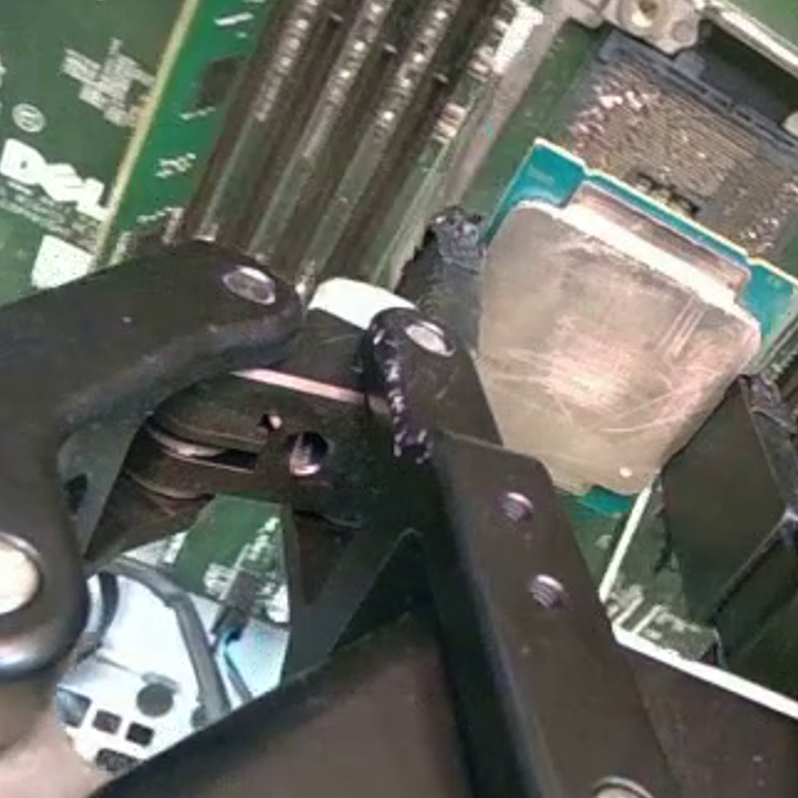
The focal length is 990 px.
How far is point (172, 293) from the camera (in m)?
0.095
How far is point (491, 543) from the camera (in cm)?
8.0
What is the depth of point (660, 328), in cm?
14.2
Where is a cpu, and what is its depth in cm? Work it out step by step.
Position in the image: (613, 345)
Opposite edges: (481, 270), (714, 403)
Span in the image = √((714 − 481)² + (403 − 270)²) = 268 px
True span ≈ 4.0 cm
Depth = focal length × true span / span in the image = 990 × 4.0 / 268 = 14.8 cm
